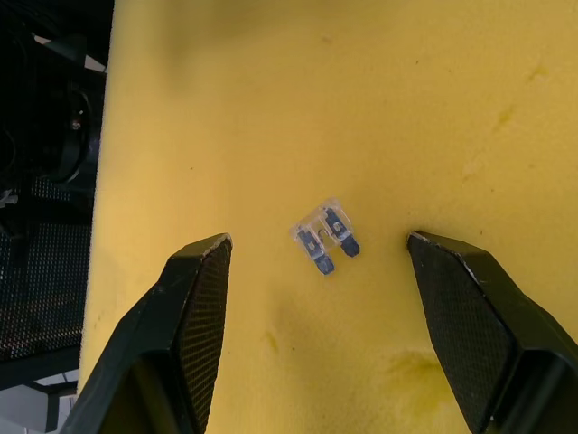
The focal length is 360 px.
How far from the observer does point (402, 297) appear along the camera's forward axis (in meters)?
0.10

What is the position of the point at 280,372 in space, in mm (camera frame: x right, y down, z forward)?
(-4, 55, 121)

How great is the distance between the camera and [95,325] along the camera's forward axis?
0.18 metres

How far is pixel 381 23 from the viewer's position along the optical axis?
0.354 feet

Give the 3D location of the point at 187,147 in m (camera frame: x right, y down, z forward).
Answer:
(-0.044, -0.027, 0.152)

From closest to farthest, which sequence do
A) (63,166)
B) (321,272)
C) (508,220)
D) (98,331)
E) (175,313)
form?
(175,313)
(508,220)
(321,272)
(98,331)
(63,166)

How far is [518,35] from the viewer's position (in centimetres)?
8.8

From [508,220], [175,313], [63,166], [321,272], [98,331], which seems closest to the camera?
[175,313]

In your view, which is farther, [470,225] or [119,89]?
[119,89]

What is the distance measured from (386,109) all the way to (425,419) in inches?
3.31

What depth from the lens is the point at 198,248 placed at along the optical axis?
9.9cm

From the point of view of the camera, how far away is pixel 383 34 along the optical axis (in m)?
0.11

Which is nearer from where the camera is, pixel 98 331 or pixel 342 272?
pixel 342 272

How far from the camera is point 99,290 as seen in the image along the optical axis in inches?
7.22

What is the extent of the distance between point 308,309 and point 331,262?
1.7 centimetres

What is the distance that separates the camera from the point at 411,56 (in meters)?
0.10

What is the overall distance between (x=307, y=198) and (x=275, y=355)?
0.180ft

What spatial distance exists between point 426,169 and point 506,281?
0.04 metres

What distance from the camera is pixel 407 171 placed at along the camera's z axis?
0.328ft

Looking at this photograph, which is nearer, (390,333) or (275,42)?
(390,333)

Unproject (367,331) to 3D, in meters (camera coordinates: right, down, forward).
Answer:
(0.022, 0.034, 0.101)

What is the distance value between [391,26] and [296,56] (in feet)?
0.11

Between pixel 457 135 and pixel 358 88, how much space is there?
0.110 ft
